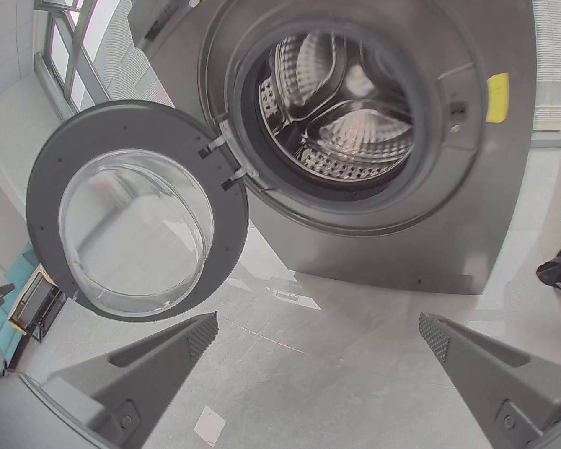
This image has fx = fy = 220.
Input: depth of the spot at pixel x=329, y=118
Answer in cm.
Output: About 57.4cm.
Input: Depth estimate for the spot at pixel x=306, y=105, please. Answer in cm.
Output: About 58.6cm.
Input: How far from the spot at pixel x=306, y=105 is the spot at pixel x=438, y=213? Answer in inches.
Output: About 19.0in.
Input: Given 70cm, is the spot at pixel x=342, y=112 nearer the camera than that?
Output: Yes.
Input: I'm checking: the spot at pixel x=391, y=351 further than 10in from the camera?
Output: Yes.
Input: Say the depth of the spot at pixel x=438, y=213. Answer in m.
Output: About 0.293m.
